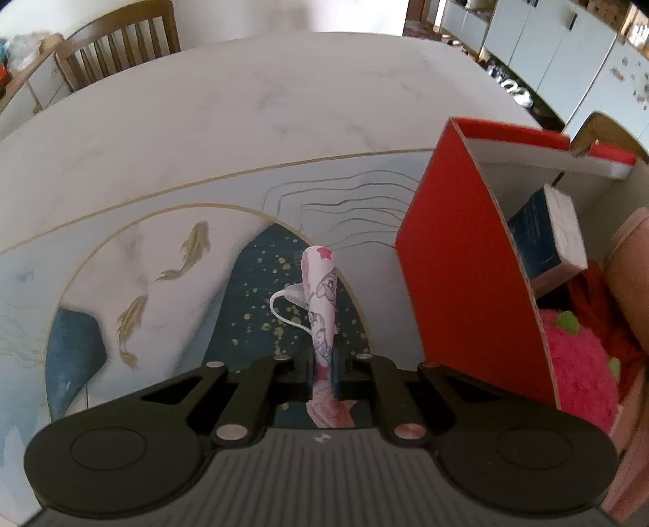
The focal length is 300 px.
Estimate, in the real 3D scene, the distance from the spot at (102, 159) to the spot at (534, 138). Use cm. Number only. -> 34.8
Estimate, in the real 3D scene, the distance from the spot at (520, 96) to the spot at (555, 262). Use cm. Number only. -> 224.8
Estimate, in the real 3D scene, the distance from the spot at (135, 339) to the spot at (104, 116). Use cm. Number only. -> 28.5
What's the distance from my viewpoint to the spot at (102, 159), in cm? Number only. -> 22.8
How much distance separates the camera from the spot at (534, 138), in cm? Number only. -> 11.7
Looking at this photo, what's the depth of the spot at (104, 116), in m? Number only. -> 0.259
